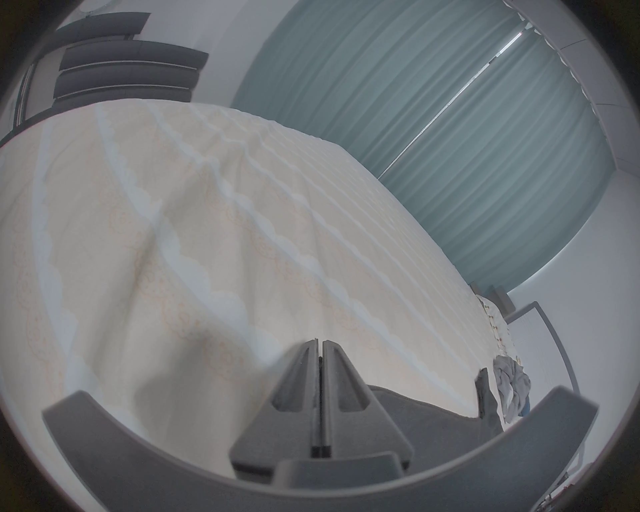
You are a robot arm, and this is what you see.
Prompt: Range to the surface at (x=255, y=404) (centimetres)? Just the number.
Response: 6.4

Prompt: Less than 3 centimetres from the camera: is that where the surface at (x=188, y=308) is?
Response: no

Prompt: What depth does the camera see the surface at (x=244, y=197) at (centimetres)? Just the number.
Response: 14.8

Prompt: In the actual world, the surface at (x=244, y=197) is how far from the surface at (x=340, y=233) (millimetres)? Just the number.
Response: 119

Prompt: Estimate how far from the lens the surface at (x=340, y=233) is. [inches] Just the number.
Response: 8.5

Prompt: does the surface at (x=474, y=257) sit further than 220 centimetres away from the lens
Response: no

